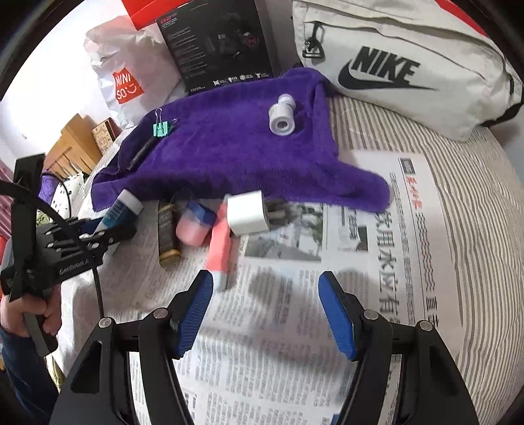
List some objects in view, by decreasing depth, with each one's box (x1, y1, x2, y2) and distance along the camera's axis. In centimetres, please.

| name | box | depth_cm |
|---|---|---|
| green binder clip | [153, 108, 168, 137] | 29.3 |
| purple towel | [92, 68, 390, 212] | 23.8 |
| black tube with gold cap | [158, 201, 186, 267] | 18.6 |
| pink jar with blue lid | [176, 201, 217, 247] | 15.8 |
| pink highlighter | [206, 202, 231, 292] | 14.9 |
| white power adapter | [227, 191, 287, 236] | 14.9 |
| newspaper | [55, 151, 463, 425] | 11.3 |

